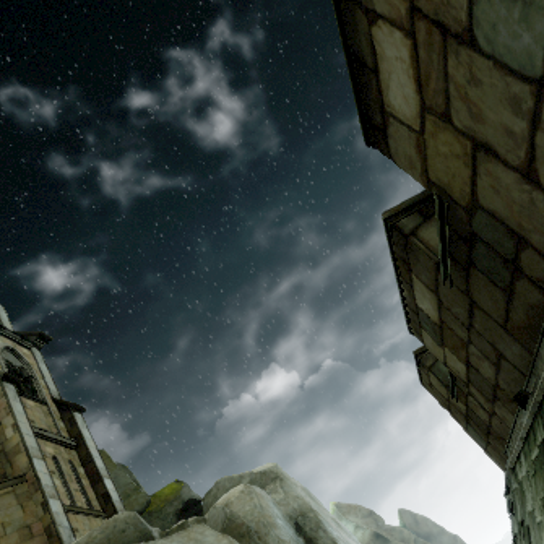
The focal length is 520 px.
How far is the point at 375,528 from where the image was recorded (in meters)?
67.7

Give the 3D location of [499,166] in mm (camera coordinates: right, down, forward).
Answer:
(1194, -554, 2533)

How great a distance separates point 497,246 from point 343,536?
22.3 metres

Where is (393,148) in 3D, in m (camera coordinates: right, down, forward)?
(0.87, -0.87, 3.53)

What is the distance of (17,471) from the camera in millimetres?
19708

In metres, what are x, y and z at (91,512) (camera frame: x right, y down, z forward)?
(-6.50, 9.07, 21.44)

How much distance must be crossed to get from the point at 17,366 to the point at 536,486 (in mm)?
25195

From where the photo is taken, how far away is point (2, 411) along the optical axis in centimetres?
2120

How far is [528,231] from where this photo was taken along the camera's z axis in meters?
2.66

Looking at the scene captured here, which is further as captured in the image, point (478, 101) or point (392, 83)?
point (392, 83)

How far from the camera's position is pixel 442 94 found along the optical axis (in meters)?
2.57

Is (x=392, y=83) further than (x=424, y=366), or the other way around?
(x=424, y=366)

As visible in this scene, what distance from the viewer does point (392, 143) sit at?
138 inches

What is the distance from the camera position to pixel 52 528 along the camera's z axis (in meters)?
18.2

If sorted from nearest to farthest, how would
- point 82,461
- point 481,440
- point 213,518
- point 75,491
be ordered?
1. point 481,440
2. point 213,518
3. point 75,491
4. point 82,461

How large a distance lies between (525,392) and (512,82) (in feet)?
10.1

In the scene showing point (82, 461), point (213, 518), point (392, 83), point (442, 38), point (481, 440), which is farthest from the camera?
point (82, 461)

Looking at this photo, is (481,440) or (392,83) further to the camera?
(481,440)

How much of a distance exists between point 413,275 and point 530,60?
3.28 m

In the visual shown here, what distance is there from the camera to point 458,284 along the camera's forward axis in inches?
162

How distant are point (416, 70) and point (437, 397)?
21.5ft

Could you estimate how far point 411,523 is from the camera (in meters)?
73.3

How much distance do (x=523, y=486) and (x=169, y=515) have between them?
23026mm
